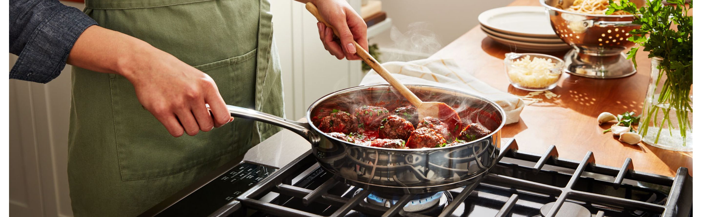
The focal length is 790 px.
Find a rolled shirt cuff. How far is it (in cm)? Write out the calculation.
Position in the image: (50, 46)
Edges: (21, 79), (80, 10)
Size in the image = √((80 - 21)² + (79 - 10)²) = 91 px
Real size ≈ 13.1 cm
Depth = focal length · real size / size in the image = 790 · 13.1 / 91 = 113.7 cm
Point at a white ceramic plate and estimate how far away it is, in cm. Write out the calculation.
Position in the image: (530, 45)
Edges: (487, 36), (569, 48)
Size in the image = √((569 - 487)² + (48 - 36)²) = 83 px
Real size ≈ 18.9 cm
Depth = focal length · real size / size in the image = 790 · 18.9 / 83 = 179.9 cm
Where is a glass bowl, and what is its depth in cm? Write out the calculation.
Position in the image: (533, 71)
Edges: (505, 68), (561, 74)
Size in the image = √((561 - 505)² + (74 - 68)²) = 56 px
Real size ≈ 11.5 cm
Depth = focal length · real size / size in the image = 790 · 11.5 / 56 = 162.2 cm
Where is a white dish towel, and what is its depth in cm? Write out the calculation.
Position in the image: (448, 80)
Edges: (371, 70), (524, 103)
Size in the image = √((524 - 371)² + (103 - 70)²) = 157 px
Real size ≈ 31.1 cm
Depth = focal length · real size / size in the image = 790 · 31.1 / 157 = 156.5 cm
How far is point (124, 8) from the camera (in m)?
1.257
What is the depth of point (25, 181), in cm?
210.9
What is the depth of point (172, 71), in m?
1.081
